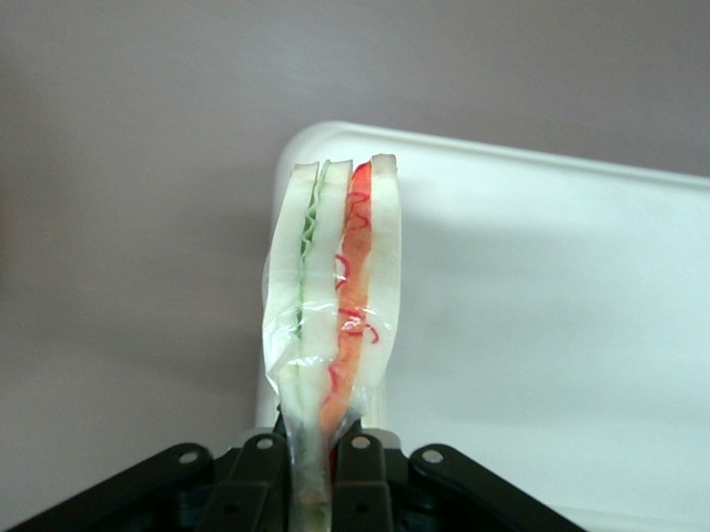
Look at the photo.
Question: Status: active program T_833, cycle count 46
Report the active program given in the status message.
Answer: The active program is T_833.

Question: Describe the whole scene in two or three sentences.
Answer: A black gripper at the bottom of the view holds a wedge-shaped sandwich in clear wrapping, with white bread and green and orange-red filling layers. Behind it, a white tray with rounded corners lies on a plain grey surface.

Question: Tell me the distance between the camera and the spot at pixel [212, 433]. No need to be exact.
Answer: about 31 cm

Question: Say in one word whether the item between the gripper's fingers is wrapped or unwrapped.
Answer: Wrapped

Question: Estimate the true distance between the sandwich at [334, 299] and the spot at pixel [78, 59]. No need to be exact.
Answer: about 23 cm

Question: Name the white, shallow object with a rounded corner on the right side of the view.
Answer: A white tray

